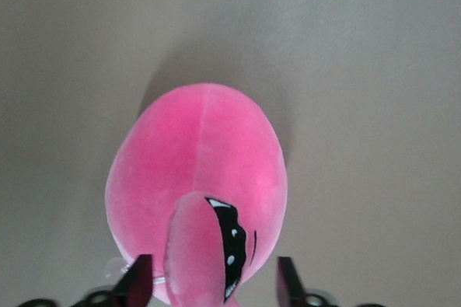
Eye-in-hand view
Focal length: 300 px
The horizontal and vertical correction to target the pink toy near (196, 190) is 1 centimetre left and 5 centimetres up.
To face the ear near (203, 273) head-on, the hand should translate 0 centimetres left and 2 centimetres up.
